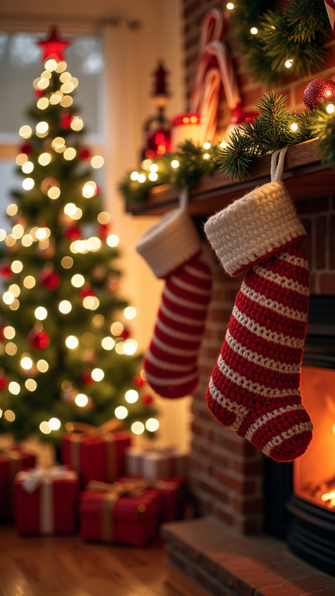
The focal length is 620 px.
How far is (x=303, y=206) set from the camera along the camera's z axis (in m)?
1.76

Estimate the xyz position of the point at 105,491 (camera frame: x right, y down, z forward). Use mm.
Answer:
(-237, 740, 2385)

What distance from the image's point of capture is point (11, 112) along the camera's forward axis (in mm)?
3404

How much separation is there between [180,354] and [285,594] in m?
0.72

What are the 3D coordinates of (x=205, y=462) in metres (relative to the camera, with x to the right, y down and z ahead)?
(0.14, 0.62, 2.34)

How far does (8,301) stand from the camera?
113 inches

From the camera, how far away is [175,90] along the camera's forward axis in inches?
132

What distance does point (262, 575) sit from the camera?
173 cm

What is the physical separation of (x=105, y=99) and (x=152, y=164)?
145cm

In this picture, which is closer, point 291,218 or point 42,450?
point 291,218

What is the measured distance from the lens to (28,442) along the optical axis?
10.8 ft

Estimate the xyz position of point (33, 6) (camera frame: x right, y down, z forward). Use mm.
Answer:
(-718, -1560, 3338)

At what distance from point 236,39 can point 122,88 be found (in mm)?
1645

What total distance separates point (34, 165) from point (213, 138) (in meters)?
1.04

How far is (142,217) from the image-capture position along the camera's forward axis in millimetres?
3436

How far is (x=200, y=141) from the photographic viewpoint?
86.1 inches

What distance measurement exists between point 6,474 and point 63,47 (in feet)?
6.14

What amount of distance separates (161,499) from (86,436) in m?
0.44

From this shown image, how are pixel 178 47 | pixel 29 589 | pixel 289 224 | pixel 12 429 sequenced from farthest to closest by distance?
pixel 178 47
pixel 12 429
pixel 29 589
pixel 289 224

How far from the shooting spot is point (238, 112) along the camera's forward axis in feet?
6.41

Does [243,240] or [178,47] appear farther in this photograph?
[178,47]

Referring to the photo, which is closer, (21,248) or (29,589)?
(29,589)

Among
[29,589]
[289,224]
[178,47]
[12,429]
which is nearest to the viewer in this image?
[289,224]
